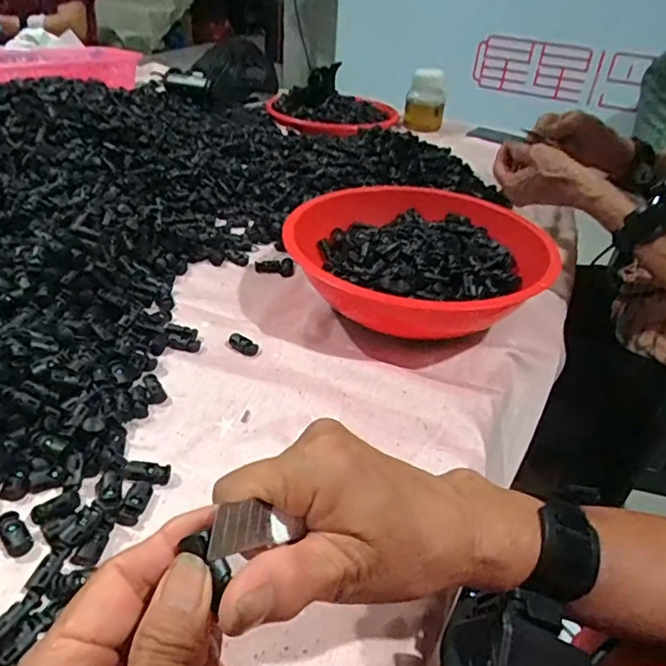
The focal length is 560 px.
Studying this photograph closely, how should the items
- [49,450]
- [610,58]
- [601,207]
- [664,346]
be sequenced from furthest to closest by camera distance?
1. [610,58]
2. [664,346]
3. [601,207]
4. [49,450]

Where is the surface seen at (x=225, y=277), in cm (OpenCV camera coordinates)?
(-11.2, -5.7, 58.4)

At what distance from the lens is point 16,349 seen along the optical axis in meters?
0.419

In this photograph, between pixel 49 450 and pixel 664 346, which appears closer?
pixel 49 450

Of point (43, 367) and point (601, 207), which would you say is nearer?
point (43, 367)

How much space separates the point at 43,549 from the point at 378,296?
0.899ft

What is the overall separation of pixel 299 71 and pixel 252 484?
266.0cm

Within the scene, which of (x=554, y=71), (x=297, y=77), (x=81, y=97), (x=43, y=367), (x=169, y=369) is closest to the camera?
(x=43, y=367)

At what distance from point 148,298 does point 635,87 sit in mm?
1832

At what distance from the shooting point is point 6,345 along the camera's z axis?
419 millimetres

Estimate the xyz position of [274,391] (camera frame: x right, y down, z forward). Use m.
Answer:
(-0.046, 0.046, 0.443)

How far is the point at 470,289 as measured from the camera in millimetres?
499

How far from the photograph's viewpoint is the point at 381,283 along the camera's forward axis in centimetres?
50.6

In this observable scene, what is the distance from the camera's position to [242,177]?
750 millimetres

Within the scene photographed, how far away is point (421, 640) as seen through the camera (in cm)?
30.0

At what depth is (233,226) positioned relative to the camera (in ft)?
2.218

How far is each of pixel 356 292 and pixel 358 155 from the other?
0.366 metres

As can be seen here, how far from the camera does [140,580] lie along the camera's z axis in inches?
7.72

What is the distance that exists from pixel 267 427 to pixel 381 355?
0.122m

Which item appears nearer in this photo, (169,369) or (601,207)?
(169,369)

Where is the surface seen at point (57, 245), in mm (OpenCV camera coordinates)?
(-247, -78, 505)

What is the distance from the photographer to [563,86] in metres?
1.673

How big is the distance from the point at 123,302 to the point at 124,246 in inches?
2.75
